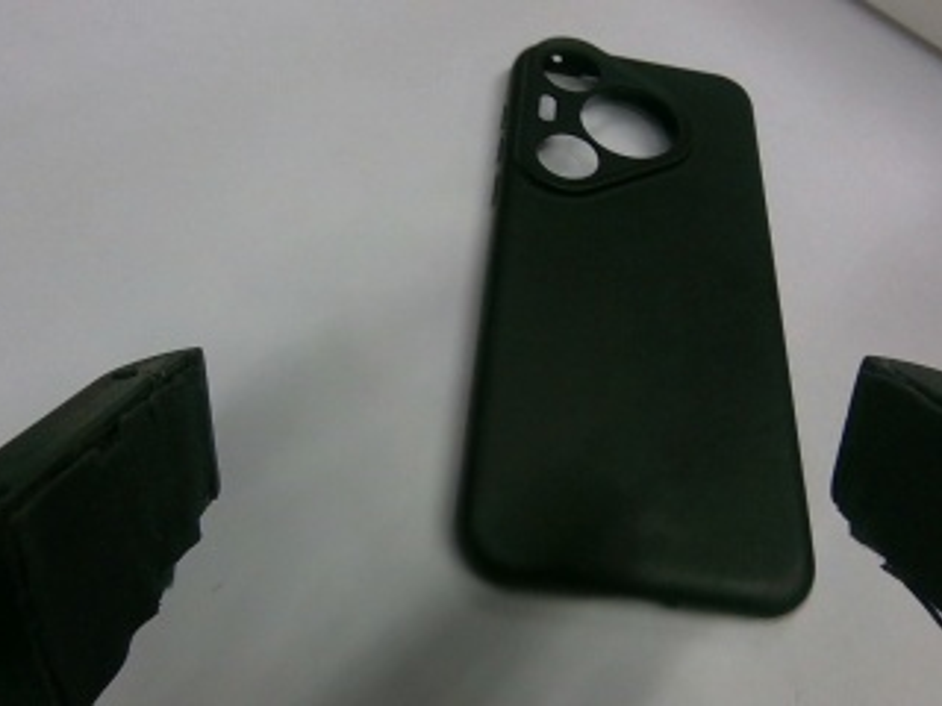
Input: Would the black phone case make it through a 6 inches-wide passage? True or false?
Output: True
